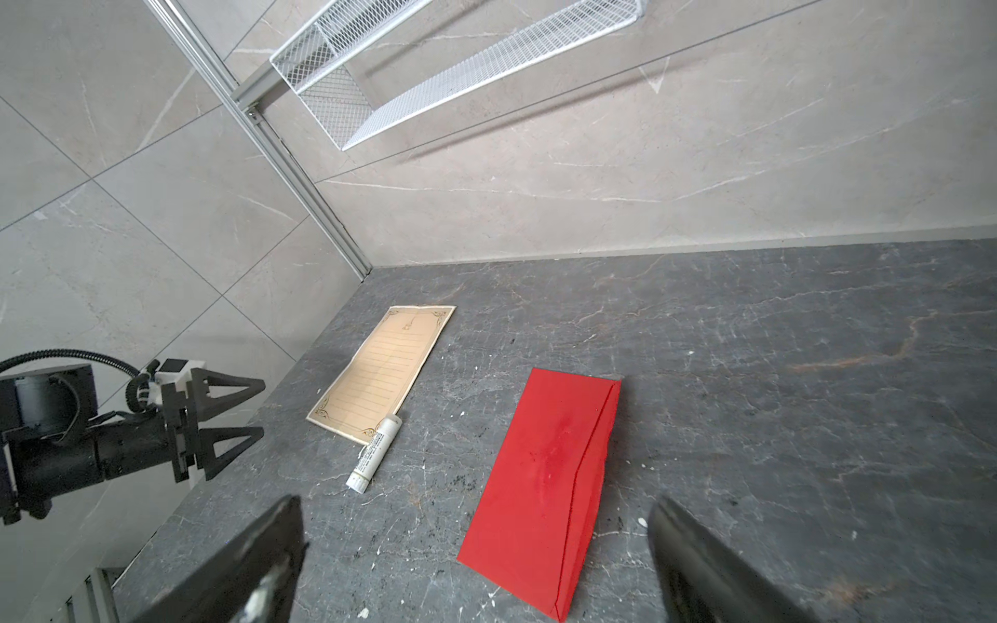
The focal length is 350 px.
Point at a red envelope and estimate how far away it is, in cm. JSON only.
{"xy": [527, 537], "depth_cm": 33.1}
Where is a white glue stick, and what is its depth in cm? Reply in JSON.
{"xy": [386, 431], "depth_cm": 47.7}
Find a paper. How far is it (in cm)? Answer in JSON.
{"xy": [365, 394], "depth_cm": 58.2}
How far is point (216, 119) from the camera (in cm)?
71.8
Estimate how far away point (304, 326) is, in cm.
86.7
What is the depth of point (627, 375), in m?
0.40
